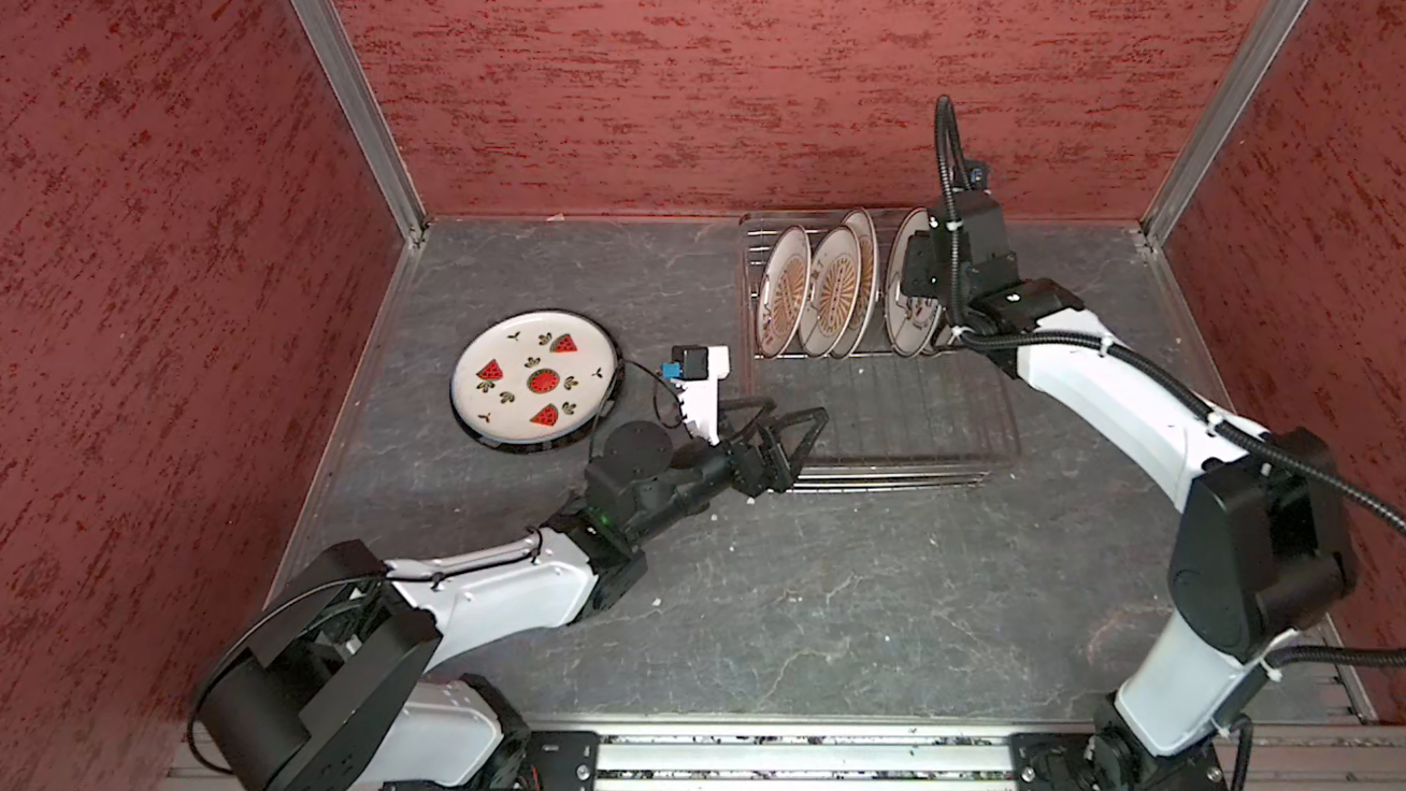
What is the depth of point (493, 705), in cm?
65.8
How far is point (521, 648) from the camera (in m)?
0.833
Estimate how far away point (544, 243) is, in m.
1.226
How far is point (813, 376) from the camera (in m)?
1.055
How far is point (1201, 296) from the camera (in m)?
1.181
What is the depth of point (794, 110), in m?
1.114
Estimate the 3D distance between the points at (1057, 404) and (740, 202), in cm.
56.4
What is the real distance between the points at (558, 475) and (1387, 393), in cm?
93.4
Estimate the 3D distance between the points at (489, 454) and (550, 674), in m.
0.274
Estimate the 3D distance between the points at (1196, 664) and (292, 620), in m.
0.608
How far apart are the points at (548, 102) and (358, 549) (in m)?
0.767
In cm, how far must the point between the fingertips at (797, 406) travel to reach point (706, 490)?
13.4
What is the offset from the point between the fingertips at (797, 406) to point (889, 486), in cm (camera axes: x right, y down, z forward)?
12.1, 11.8, 15.2
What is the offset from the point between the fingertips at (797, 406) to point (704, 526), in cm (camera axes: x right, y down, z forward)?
-10.2, 16.0, 13.2
